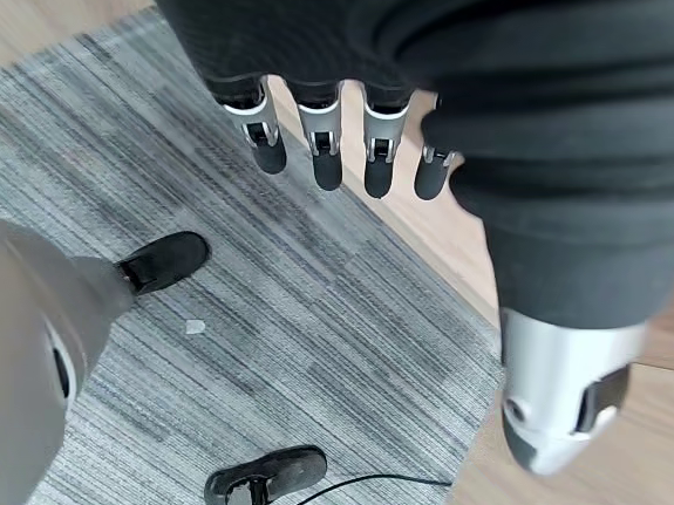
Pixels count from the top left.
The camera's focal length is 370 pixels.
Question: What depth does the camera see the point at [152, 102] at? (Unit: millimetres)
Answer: The estimated depth of the point at [152, 102] from the camera is 595 mm.

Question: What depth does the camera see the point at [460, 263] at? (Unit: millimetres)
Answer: The estimated depth of the point at [460, 263] from the camera is 601 mm.

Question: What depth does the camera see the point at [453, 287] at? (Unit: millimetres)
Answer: The estimated depth of the point at [453, 287] from the camera is 677 mm.

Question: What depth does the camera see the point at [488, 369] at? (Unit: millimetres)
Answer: The estimated depth of the point at [488, 369] from the camera is 679 mm.

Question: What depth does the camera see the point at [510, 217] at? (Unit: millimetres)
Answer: The estimated depth of the point at [510, 217] from the camera is 55 mm.

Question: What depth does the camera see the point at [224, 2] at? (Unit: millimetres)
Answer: The estimated depth of the point at [224, 2] from the camera is 65 mm.

